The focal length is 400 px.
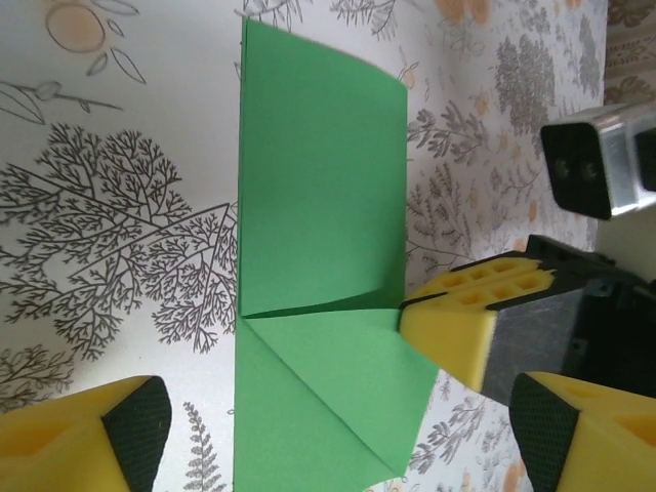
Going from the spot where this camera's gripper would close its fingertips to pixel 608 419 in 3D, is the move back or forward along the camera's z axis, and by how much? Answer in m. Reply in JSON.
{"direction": "back", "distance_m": 0.025}

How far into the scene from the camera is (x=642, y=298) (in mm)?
152

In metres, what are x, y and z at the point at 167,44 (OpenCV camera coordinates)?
(-0.047, -0.058, 0.113)

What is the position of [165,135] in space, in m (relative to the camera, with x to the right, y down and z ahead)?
(-0.048, -0.032, 0.114)

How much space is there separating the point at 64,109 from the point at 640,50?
2.530ft

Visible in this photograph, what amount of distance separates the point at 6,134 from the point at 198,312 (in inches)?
2.60

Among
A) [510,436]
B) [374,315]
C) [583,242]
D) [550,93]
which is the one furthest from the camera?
[583,242]

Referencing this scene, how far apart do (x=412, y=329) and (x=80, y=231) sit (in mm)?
126

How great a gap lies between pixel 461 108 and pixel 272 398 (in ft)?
0.668

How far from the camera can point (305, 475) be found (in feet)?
0.536

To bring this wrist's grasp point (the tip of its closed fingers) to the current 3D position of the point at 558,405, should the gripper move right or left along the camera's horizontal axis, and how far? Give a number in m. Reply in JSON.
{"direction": "right", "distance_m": 0.041}

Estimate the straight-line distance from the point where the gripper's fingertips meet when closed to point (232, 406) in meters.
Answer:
0.059

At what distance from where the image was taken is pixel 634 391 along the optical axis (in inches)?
5.78

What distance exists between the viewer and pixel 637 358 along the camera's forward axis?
149mm

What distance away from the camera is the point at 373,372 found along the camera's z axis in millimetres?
180

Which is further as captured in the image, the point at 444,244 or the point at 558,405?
the point at 444,244

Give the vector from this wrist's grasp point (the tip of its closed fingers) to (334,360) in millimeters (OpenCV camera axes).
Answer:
(-1, 13, 72)

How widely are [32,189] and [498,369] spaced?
0.522 feet

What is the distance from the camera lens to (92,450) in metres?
0.067

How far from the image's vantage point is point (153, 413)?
0.087 meters

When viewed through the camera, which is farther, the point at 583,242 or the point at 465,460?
the point at 583,242

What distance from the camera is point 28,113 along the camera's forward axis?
9.1 cm

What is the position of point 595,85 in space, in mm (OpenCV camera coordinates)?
(354, -216, 530)

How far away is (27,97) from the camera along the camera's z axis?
0.091 meters

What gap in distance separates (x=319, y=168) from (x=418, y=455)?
0.585ft

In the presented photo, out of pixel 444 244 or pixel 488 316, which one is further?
pixel 444 244

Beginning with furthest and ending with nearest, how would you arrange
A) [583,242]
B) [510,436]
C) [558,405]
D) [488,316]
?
[583,242] → [510,436] → [488,316] → [558,405]
